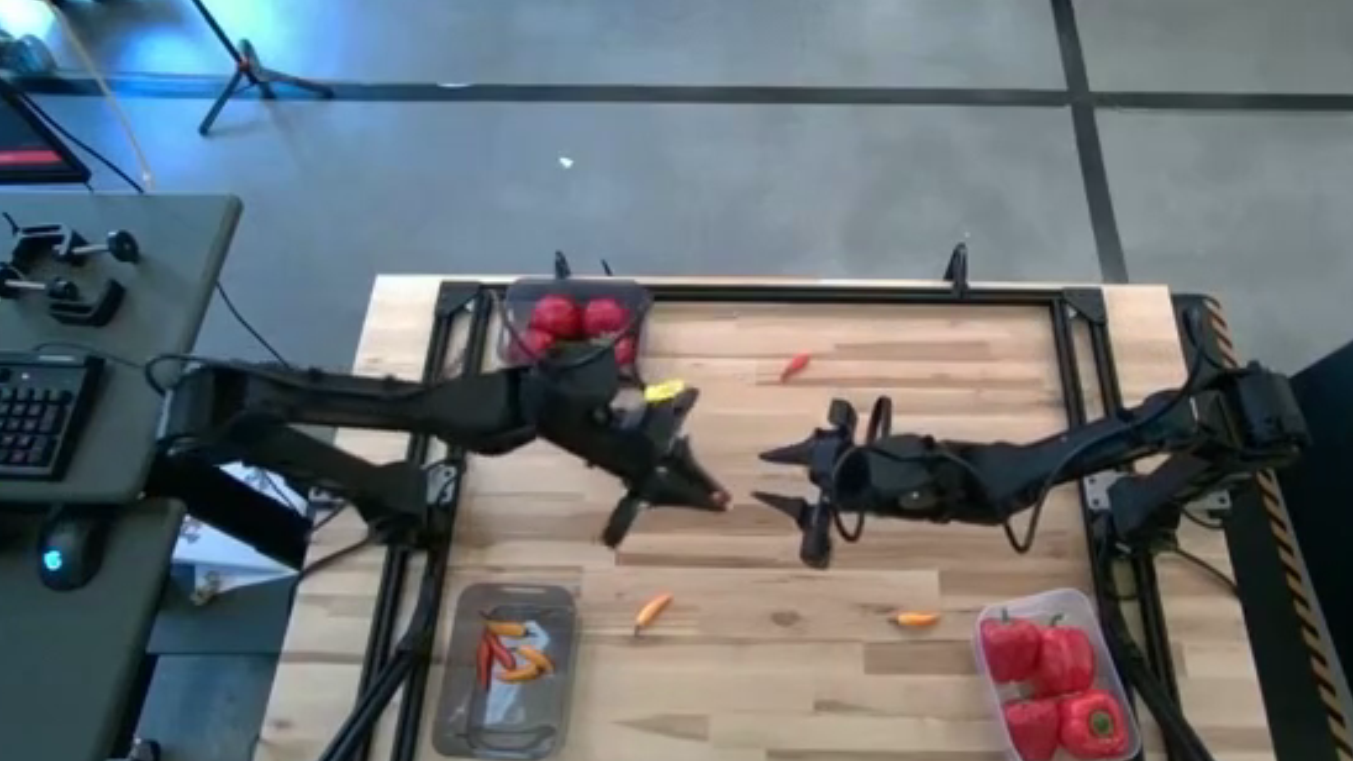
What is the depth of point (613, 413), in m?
0.781
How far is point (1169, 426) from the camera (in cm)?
67.8
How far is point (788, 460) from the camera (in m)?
0.890
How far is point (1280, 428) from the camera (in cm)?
66.6
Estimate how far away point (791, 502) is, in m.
0.846
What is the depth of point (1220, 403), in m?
0.721
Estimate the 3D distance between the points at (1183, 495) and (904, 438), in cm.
33.0
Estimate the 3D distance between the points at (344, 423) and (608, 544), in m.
0.263
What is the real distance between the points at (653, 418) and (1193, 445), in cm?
47.7
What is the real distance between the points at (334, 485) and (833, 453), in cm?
52.6
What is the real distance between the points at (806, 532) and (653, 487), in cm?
16.6
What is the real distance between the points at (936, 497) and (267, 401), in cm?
60.5
